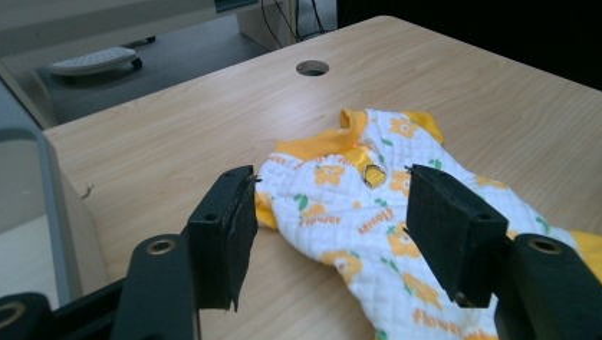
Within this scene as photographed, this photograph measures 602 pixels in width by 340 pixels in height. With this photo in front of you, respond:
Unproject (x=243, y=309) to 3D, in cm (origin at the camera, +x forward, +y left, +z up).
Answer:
(22.0, 4.1, -9.9)

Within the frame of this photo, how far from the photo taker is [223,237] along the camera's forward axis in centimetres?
7.0

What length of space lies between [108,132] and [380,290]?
0.351 m

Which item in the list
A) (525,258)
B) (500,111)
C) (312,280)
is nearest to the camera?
(525,258)

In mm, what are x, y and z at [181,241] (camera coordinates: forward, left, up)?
(67, 26, -16)

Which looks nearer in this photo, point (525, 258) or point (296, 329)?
point (525, 258)

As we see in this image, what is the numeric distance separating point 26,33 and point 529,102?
1382mm

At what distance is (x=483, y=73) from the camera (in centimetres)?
43.9

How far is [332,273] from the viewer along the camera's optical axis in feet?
0.779

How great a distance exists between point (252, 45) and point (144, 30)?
2.357 ft

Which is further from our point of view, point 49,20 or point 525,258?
point 49,20

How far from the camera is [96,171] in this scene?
322 millimetres

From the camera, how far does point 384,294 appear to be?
180mm

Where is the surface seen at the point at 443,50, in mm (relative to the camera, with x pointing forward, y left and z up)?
(492, -225, 189)

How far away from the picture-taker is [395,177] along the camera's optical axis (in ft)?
0.948

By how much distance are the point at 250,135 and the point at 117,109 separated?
190 mm

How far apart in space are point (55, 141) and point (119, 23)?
1.001 meters

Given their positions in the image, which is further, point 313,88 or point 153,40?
point 153,40

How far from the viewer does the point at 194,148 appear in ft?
1.124

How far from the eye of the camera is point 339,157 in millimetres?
297

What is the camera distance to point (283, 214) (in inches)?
10.03

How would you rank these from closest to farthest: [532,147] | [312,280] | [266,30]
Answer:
1. [312,280]
2. [532,147]
3. [266,30]

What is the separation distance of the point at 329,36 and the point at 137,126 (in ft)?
1.143
